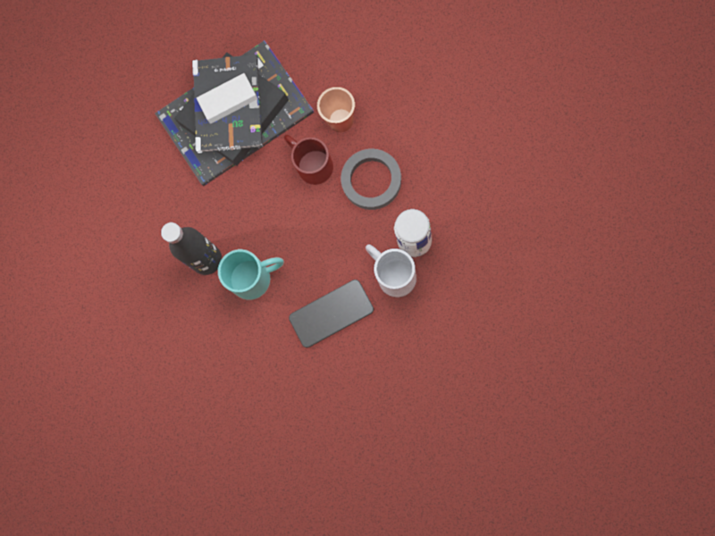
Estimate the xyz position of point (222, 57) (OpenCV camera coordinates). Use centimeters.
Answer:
(-25.0, -39.1, 177.6)

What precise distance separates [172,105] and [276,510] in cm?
77.3

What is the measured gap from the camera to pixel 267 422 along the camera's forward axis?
66.92 inches

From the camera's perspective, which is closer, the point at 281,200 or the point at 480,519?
the point at 480,519

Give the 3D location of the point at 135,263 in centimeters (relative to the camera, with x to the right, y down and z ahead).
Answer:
(-41.3, -0.9, 177.6)

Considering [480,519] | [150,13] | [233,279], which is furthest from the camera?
[150,13]

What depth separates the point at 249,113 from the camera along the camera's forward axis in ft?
5.703

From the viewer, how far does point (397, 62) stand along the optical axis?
1800 millimetres

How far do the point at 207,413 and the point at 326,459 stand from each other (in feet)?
0.754

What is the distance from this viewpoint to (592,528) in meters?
1.616

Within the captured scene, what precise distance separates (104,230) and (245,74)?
1.291 ft

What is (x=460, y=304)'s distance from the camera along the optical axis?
5.597 ft

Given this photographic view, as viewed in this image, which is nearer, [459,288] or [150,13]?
[459,288]

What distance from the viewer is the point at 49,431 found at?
5.687ft

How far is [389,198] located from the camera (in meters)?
1.729

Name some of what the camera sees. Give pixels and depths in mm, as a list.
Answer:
- box (227, 98): 1722 mm
- book (237, 122): 1737 mm

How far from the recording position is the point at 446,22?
1.805 metres

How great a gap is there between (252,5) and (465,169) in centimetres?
52.6
